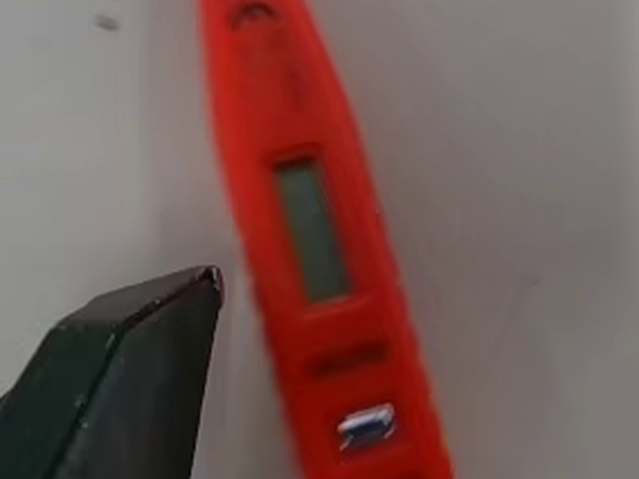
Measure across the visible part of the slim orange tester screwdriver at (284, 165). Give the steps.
Real span ≈ 1.7 cm
Opposite edges: (225, 182), (359, 145)
Apparent span = √((359 − 225)² + (182 − 145)²) = 139 px
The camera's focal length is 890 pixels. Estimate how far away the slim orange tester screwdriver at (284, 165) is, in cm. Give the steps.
Distance from the camera = focal length × real span / apparent span = 890 × 1.7 / 139 = 10.9 cm
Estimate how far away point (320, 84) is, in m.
0.108
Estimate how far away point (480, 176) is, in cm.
12.3
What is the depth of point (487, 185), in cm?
12.3
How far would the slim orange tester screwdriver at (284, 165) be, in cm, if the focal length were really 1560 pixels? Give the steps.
Distance from the camera = focal length × real span / apparent span = 1560 × 1.7 / 139 = 19.1 cm
